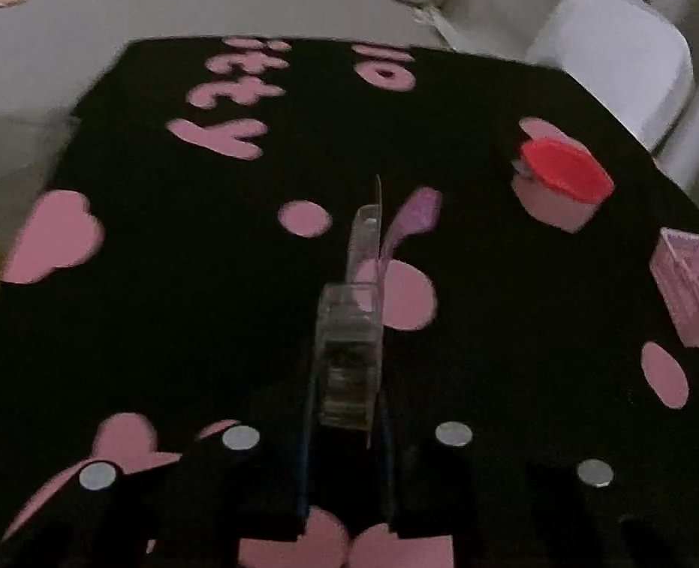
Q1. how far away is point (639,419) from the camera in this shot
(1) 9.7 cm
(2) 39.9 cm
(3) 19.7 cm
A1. 3

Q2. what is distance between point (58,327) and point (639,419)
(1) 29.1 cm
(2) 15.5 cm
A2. 1

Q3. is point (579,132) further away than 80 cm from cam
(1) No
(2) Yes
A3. 1

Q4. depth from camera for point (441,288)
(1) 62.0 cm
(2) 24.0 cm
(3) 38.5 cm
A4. 2

